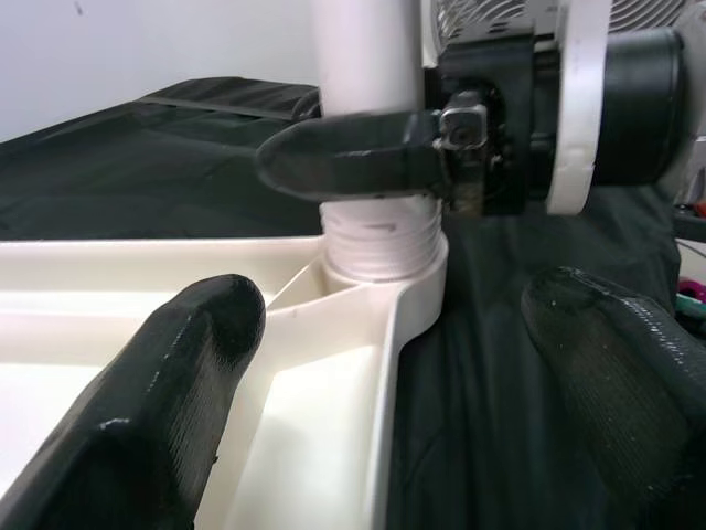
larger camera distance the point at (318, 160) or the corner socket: the corner socket
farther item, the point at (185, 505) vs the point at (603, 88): the point at (603, 88)
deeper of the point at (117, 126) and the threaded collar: the point at (117, 126)
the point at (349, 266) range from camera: 191 millimeters
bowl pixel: not in view
